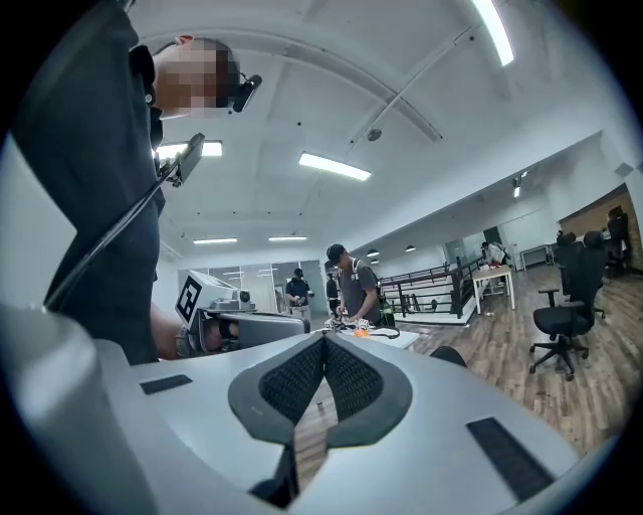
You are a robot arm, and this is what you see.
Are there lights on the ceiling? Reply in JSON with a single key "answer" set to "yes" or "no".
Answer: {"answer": "yes"}
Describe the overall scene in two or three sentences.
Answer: A wide fisheye view shows a large, bright indoor room with a white ceiling, strip lights and a wood-look floor. A person in dark clothing stands close by on the left, while others stand further back, one of them leaning over a table. The dark, textured jaws of a gripper are in the foreground, and a railed or roped platform is in the background.
Please tell me the depth of the person located at (x=354, y=287) as seen from the camera. Round it. Don't use digits.
Answer: One hundred fifty-eight centimetres.
How far off is the person located at (x=354, y=287) from the spot at (x=359, y=294)? Round it. Don't use digits.
Answer: Nine centimetres.
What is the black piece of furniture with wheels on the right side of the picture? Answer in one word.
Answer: Chair
Which object has the greater depth, the spot at (x=443, y=187) or the spot at (x=359, y=294)?
Answer: The spot at (x=443, y=187).
